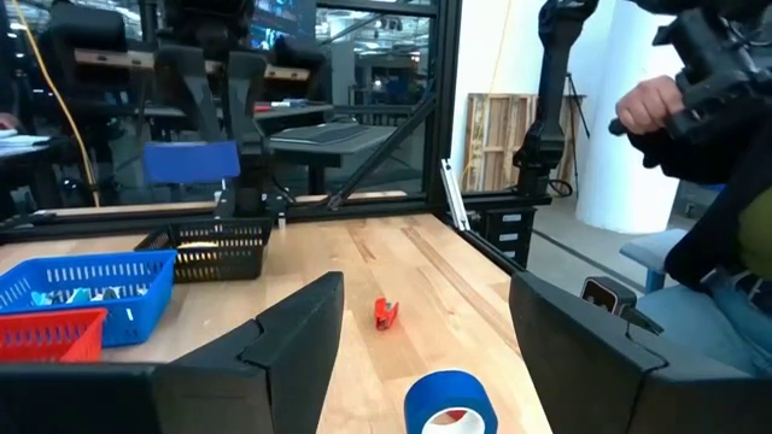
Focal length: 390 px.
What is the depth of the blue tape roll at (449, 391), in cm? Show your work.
Real span ≈ 6.0 cm
Edges: (404, 402), (490, 402)
Span in the image = 490 - 404 = 86 px
Distance from the camera = focal length × real span / span in the image = 390 × 6.0 / 86 = 27.2 cm
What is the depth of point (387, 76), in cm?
356.4
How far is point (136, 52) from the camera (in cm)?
28.6
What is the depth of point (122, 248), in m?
0.597
